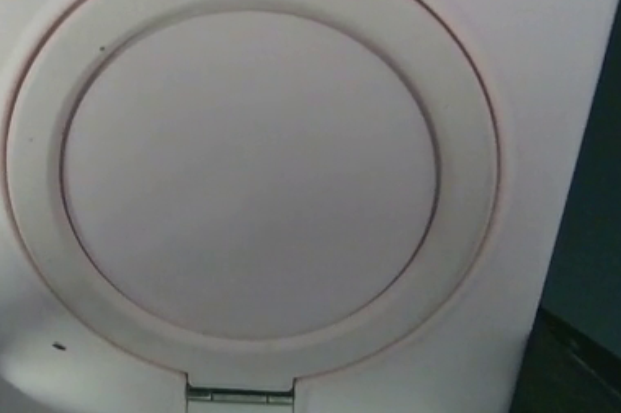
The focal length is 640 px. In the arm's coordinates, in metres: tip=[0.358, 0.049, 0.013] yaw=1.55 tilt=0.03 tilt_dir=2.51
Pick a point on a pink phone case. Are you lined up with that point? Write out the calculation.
Pink phone case: pixel (245, 54)
Going straight down, the gripper lands at: (240, 343)
Error right in the picture ~ 0.000 m
Error up in the picture ~ 0.048 m
Picture right, in the arm's axes = (cos(yaw), sin(yaw)) = (cos(1.55), sin(1.55)) = (0.021, 1.000)
Picture up, in the arm's axes = (-sin(yaw), cos(yaw)) = (-1.000, 0.021)
Move = error right * picture right + error up * picture up = 0.000 * (0.021, 1.000) + 0.048 * (-1.000, 0.021) = (-0.048, 0.001) m
New position = tip + move = (0.358, 0.049) + (-0.048, 0.001) = (0.310, 0.050) m
Length of the move = sqrt((-0.048)**2 + 0.001**2) = 0.048 m
Lined up (within 0.02 m)? 0.048 >= 0.02, so no
